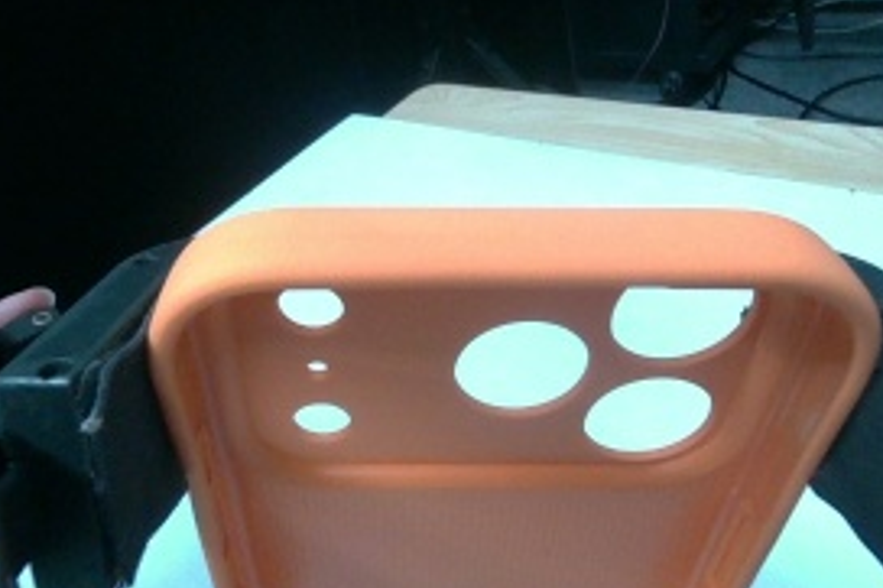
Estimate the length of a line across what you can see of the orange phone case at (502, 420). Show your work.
Physical span ≈ 7.3 cm
Endpoints: (167, 420), (842, 420)
Span in pixels = 842 − 167 = 675 px
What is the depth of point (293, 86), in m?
1.33
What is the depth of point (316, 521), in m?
0.09
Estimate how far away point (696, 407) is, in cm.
30.0
